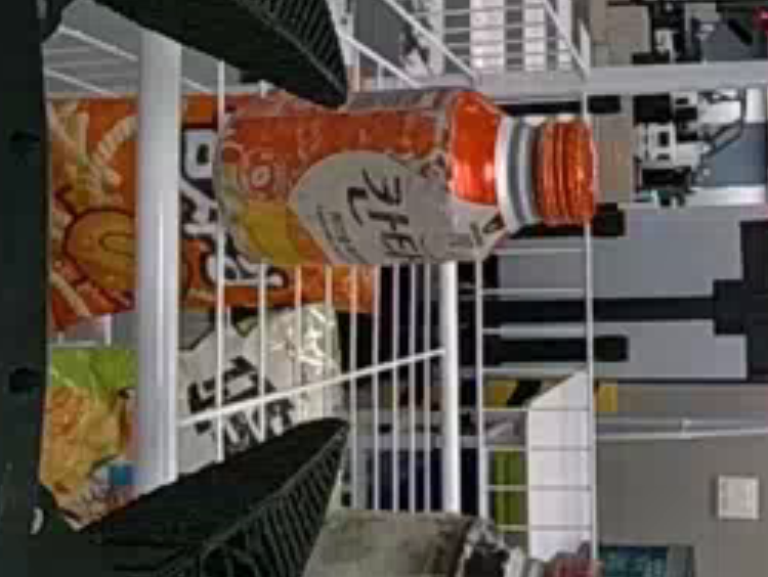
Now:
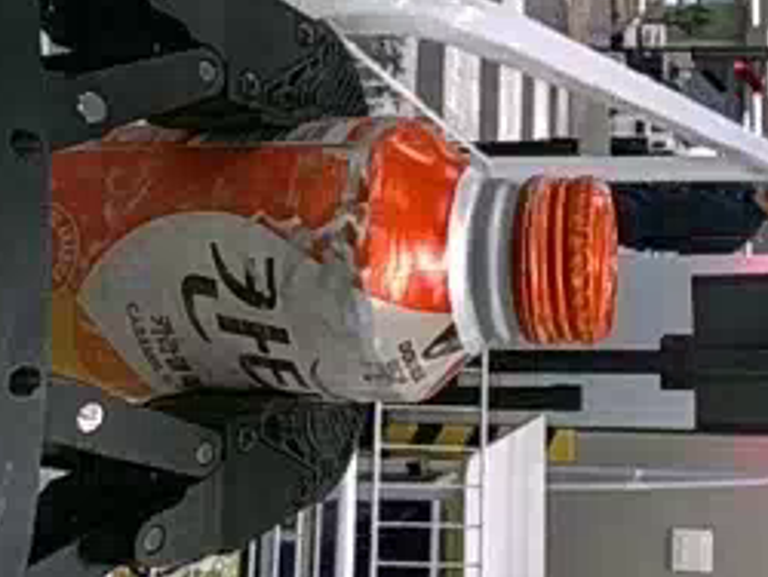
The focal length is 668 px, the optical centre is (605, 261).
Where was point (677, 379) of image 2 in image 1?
[729, 324]
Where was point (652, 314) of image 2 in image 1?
[702, 261]
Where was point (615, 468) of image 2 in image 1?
[661, 418]
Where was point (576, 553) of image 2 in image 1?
[622, 503]
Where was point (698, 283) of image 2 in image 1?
[746, 229]
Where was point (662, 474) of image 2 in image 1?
[706, 423]
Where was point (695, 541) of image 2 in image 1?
[740, 489]
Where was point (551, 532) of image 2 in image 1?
[597, 483]
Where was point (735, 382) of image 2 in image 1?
out of view
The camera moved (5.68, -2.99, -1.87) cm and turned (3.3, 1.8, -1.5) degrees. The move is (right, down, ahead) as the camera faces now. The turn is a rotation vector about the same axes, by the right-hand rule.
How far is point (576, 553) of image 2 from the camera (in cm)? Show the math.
Match in image 1: (622, 503)
Lens distortion: small
With the camera's turn undone = (622, 503) rotated by (-3.3, -1.8, 1.5) degrees = (594, 548)
Disparity in x = 594 - 576 = 18 px
Pixels from centre = 594 - 605 = -11 px
Depth = (focal length * move right - pixels from centre * move ahead) / disparity = (668 * 5.68 - (-11) * (-1.87)) / 18 = (3794.24 - 20.57) / 18 = 3773.67 / 18 = 209.6 cm
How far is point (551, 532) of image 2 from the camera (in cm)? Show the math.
Match in image 1: (597, 483)
Lens distortion: small
With the camera's turn undone = (597, 483) rotated by (-3.3, -1.8, 1.5) degrees = (569, 526)
Disparity in x = 569 - 551 = 18 px
Pixels from centre = 569 - 605 = -36 px
Depth = (focal length * move right - pixels from centre * move ahead) / disparity = (668 * 5.68 - (-36) * (-1.87)) / 18 = (3794.24 - 67.32) / 18 = 3726.92 / 18 = 207.1 cm
